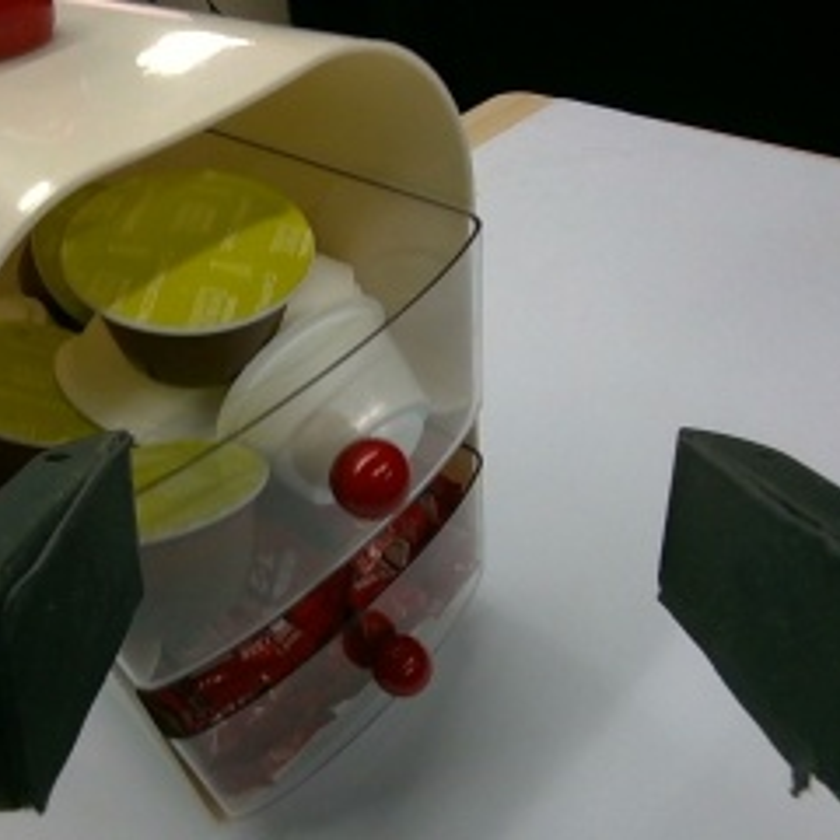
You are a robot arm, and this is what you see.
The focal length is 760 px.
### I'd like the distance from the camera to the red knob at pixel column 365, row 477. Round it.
It's about 15 centimetres away.

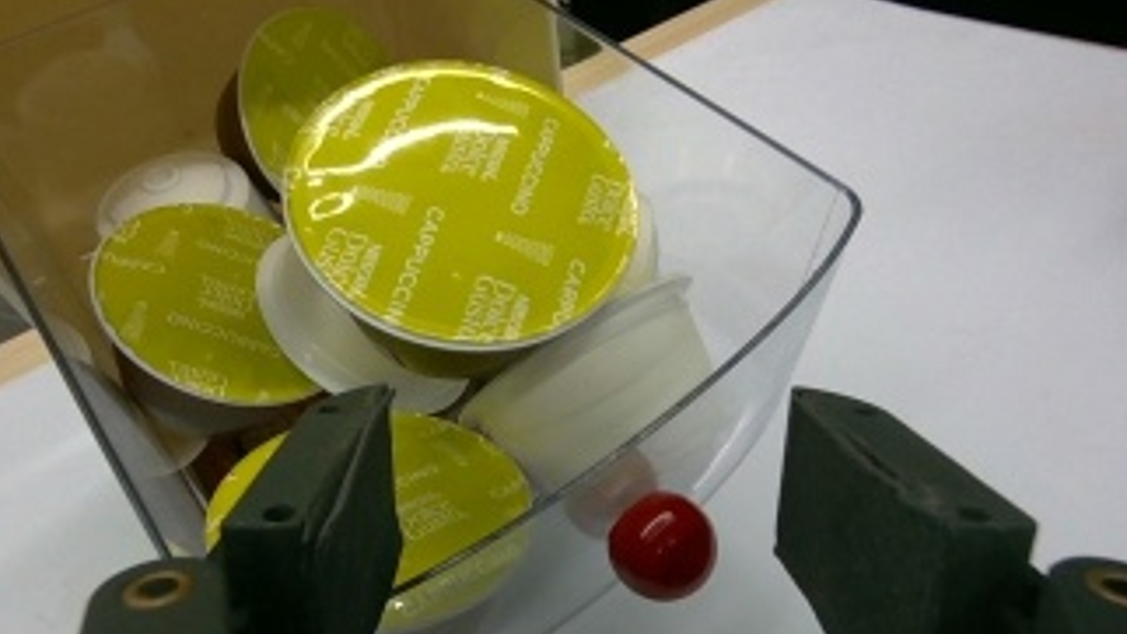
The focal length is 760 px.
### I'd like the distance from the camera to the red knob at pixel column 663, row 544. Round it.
It's about 11 centimetres away.

